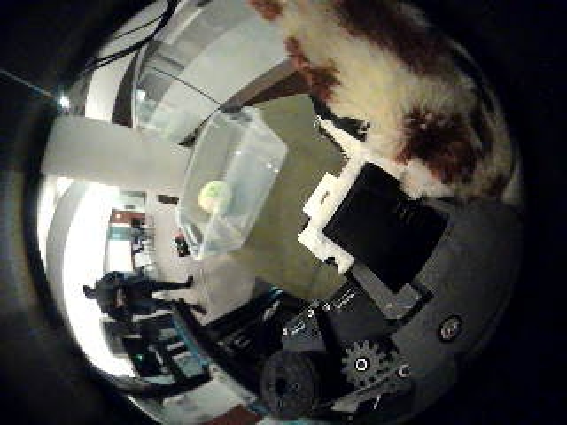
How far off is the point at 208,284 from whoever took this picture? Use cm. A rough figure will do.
Roughly 154 cm from the viewpoint.

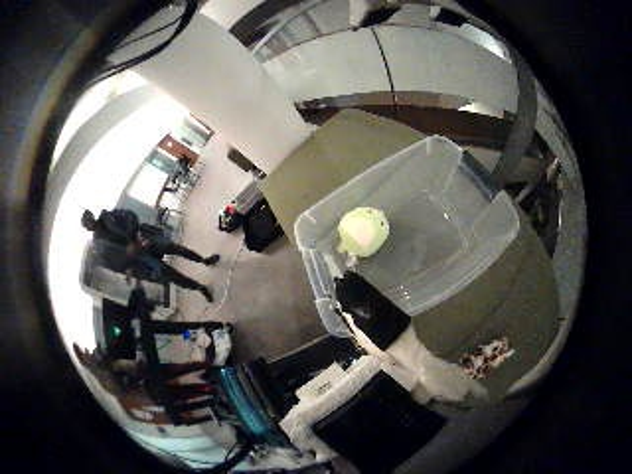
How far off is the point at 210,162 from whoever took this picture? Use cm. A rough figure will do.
Roughly 447 cm from the viewpoint.

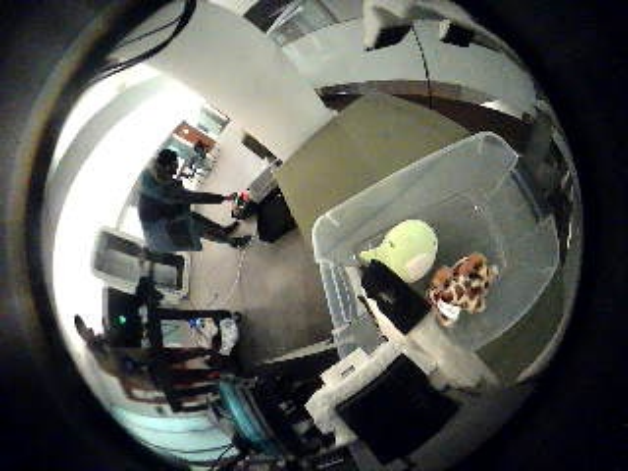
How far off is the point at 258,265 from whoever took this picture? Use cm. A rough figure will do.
Roughly 148 cm from the viewpoint.

